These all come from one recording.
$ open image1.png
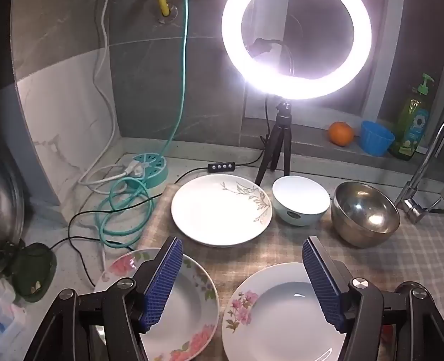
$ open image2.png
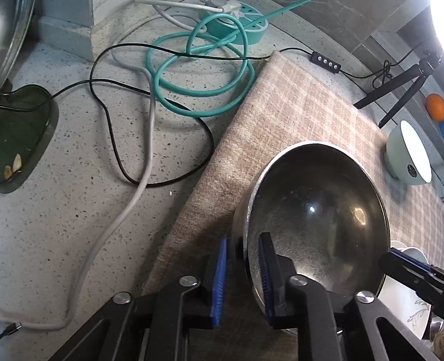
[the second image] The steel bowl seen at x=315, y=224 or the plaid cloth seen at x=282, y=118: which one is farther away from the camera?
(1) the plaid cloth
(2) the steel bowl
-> (1)
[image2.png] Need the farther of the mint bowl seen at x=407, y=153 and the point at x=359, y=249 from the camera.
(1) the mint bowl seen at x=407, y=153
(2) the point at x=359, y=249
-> (1)
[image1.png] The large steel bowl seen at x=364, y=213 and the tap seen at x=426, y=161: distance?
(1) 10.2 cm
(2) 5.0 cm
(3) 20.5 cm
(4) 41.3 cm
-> (3)
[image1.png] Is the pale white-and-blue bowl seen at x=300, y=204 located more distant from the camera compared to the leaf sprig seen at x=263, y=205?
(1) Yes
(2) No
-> (2)
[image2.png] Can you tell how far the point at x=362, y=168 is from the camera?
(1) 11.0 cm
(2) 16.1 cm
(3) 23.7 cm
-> (2)
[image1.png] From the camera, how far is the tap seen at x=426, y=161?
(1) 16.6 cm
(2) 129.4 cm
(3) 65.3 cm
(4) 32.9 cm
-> (4)
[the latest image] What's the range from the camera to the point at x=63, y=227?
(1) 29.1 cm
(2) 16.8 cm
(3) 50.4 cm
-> (2)
